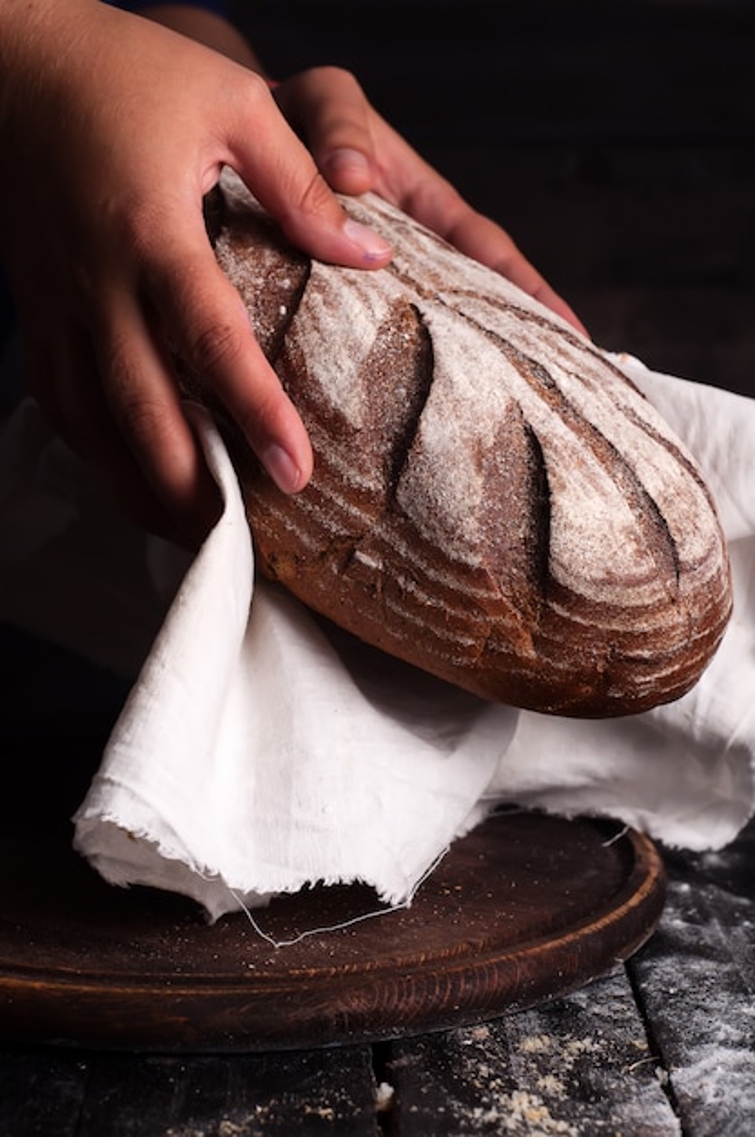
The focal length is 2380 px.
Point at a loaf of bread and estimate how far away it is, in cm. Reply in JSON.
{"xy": [472, 476], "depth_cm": 73.3}
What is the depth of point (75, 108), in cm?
75.1
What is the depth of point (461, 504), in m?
0.73
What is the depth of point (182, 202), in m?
0.73
